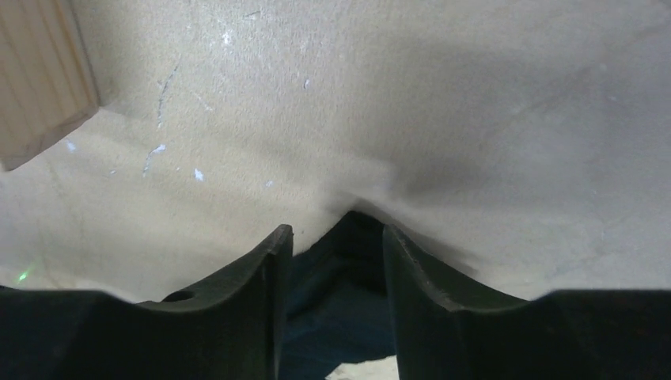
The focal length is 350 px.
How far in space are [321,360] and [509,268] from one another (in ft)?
0.431

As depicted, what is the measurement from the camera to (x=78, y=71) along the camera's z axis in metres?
0.136

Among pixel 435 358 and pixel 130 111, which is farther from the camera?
pixel 130 111

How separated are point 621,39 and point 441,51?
0.051 meters

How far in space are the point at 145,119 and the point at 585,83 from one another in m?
0.174

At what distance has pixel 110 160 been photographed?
179 millimetres

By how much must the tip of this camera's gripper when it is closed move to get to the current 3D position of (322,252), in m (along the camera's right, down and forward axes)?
(-0.009, 0.014, 0.029)

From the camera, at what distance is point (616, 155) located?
0.123m

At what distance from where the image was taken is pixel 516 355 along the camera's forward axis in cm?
4.5

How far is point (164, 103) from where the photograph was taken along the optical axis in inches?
5.80

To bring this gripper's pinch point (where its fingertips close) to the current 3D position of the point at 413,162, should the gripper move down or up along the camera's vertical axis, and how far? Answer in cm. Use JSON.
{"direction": "up", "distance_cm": 2.9}

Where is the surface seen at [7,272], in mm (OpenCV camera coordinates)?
(-306, 70, 311)

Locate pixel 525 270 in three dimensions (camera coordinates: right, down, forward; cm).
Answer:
(9.3, 3.8, 17.4)

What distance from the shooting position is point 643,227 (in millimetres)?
143

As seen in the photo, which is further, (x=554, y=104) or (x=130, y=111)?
(x=130, y=111)

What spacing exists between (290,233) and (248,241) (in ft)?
0.232

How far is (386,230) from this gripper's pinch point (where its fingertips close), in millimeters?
21

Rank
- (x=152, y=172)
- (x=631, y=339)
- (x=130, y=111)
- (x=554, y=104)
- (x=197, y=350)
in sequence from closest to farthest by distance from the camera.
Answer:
1. (x=631, y=339)
2. (x=197, y=350)
3. (x=554, y=104)
4. (x=130, y=111)
5. (x=152, y=172)

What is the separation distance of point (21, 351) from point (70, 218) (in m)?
0.248

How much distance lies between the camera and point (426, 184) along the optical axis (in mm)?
150

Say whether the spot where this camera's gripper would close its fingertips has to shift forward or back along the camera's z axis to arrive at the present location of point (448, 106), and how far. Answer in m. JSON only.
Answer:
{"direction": "back", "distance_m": 0.026}

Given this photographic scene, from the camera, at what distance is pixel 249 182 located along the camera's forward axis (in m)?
0.170

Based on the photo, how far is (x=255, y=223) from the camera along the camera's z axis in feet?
0.628

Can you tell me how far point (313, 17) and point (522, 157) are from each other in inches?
3.64

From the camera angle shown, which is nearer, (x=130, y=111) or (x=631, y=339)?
(x=631, y=339)

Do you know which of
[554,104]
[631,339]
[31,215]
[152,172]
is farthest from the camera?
[31,215]

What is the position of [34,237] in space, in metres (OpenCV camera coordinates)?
(-0.232, 0.032, 0.256)
